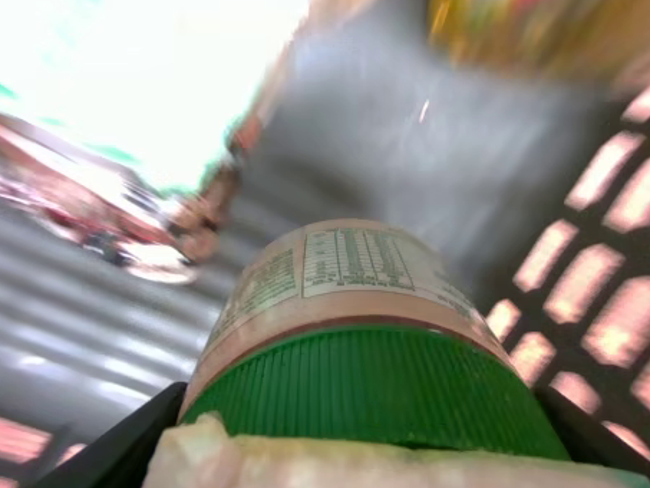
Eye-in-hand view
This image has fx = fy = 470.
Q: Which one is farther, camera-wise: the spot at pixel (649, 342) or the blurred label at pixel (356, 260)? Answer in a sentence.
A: Between the blurred label at pixel (356, 260) and the spot at pixel (649, 342), the one that lies farther from the camera is the spot at pixel (649, 342).
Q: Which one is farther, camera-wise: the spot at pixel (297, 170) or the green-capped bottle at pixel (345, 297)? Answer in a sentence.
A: Between the green-capped bottle at pixel (345, 297) and the spot at pixel (297, 170), the one that lies farther from the camera is the spot at pixel (297, 170).
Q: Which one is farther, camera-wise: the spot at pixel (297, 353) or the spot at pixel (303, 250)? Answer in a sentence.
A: Between the spot at pixel (303, 250) and the spot at pixel (297, 353), the one that lies farther from the camera is the spot at pixel (303, 250).
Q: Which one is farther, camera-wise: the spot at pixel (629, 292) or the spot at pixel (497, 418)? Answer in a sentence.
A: Between the spot at pixel (497, 418) and the spot at pixel (629, 292), the one that lies farther from the camera is the spot at pixel (629, 292).
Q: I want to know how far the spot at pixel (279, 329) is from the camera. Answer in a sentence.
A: From where the picture was taken, the spot at pixel (279, 329) is about 7.7 cm away.
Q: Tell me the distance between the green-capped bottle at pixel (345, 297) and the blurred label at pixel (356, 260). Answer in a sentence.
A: The segment joining the green-capped bottle at pixel (345, 297) and the blurred label at pixel (356, 260) has a length of 1.4 cm.
